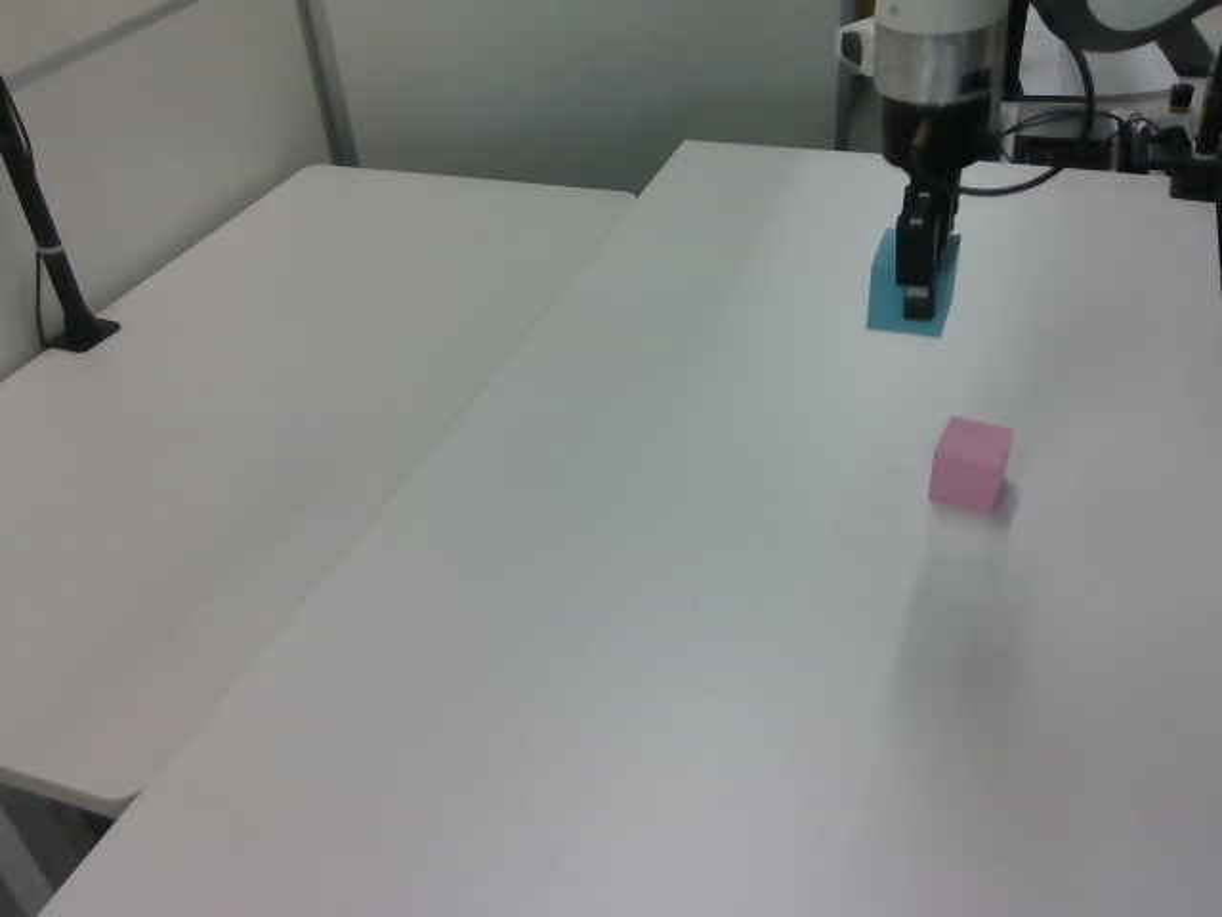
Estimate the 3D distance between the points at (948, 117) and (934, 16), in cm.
7.3
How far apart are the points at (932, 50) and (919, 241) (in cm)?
13.2
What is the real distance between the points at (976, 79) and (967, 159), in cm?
6.3
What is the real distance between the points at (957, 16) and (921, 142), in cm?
9.1
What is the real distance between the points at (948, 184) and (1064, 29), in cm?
18.7
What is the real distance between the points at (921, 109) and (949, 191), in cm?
6.7
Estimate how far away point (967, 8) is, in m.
0.754
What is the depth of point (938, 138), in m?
0.815
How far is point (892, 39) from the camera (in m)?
0.783
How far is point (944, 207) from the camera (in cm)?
86.1
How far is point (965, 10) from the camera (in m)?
0.755
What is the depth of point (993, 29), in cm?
76.9
